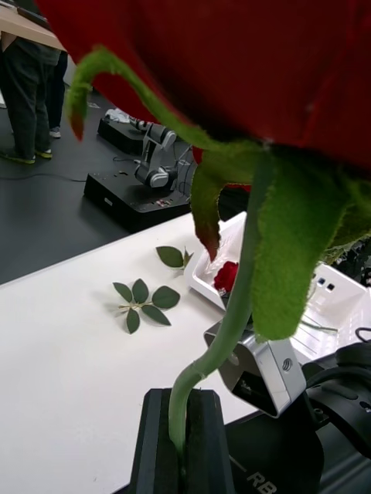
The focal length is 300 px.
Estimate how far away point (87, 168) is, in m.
2.806
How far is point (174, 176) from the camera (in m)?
2.540
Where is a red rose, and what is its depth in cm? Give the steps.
Position in the image: (226, 279)
Opposite edges: (221, 290), (229, 261)
Size in the image = sqrt((229 - 221)^2 + (290 - 261)^2) = 30 px
Real size ≈ 6.4 cm
Depth = focal length * real size / size in the image = 300 * 6.4 / 30 = 64.0 cm
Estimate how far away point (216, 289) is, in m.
0.646
